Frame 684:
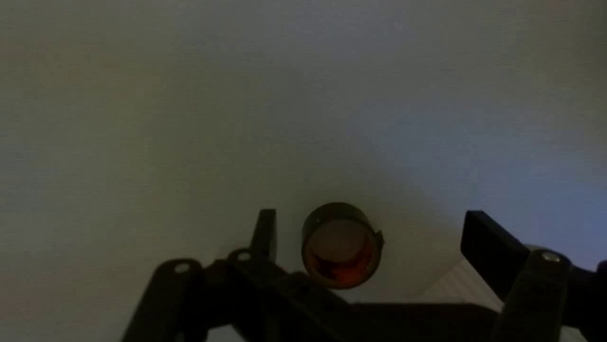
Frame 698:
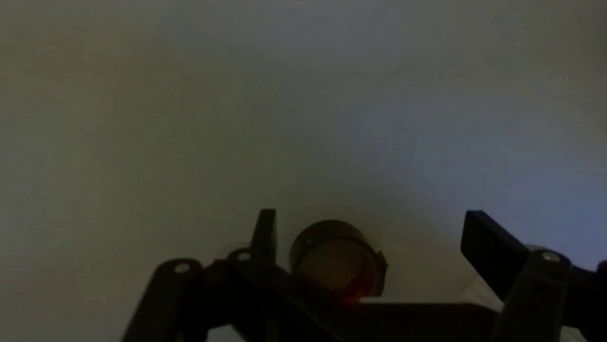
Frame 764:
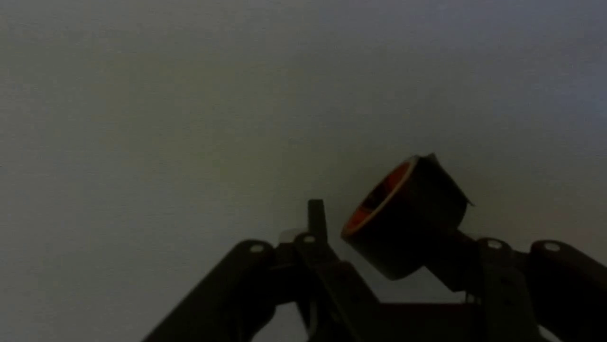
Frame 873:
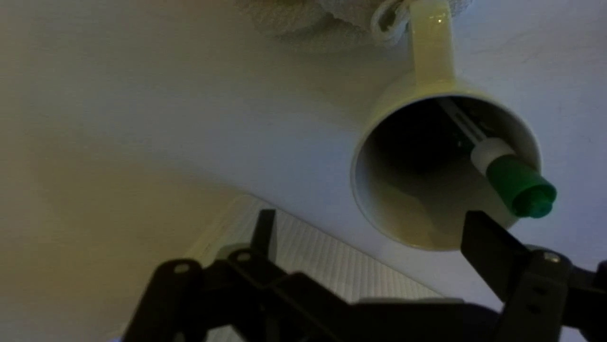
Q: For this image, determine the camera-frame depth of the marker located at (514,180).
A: ~13.4 cm
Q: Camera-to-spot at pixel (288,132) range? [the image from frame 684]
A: ~21.9 cm
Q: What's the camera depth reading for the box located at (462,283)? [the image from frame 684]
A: ~23.4 cm
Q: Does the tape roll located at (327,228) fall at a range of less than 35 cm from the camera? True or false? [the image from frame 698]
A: True
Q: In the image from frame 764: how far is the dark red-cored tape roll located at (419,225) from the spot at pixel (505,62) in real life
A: ~8.4 cm
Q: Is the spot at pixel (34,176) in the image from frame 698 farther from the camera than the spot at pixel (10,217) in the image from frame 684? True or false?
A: False
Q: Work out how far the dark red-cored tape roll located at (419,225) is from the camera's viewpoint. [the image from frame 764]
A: ~13.5 cm
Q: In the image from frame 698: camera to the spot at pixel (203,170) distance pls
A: ~19.0 cm
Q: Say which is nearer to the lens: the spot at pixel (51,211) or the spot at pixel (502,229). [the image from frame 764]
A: The spot at pixel (502,229)
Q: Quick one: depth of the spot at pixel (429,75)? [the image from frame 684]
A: ~21.1 cm
